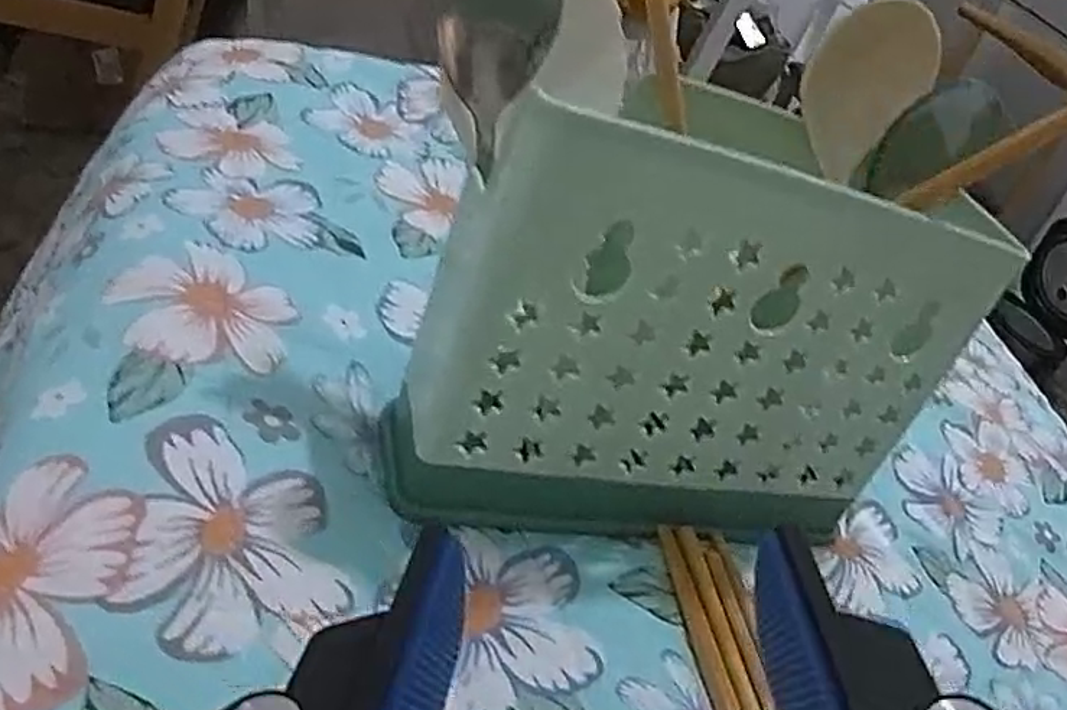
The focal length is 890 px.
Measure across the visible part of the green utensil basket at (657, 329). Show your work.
Physical span ≈ 15.2 cm
Edges: (636, 531), (785, 112)
Span in the image = √((785 − 636)² + (531 − 112)²) = 445 px
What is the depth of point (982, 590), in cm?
35.7
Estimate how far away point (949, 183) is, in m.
0.257
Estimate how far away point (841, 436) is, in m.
0.312
